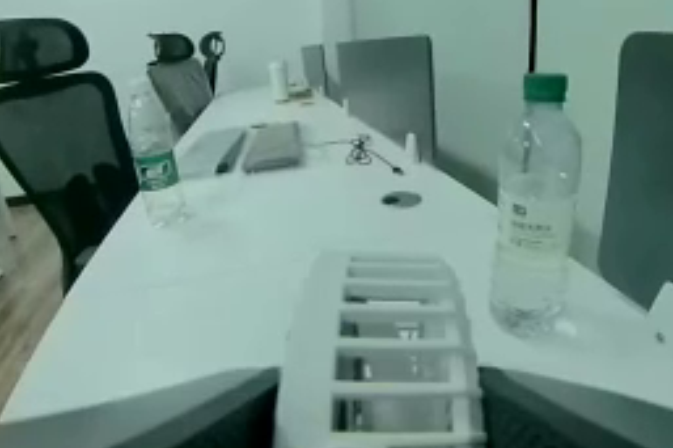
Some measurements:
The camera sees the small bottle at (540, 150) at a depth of 11 in.
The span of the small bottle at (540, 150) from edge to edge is 2 in.
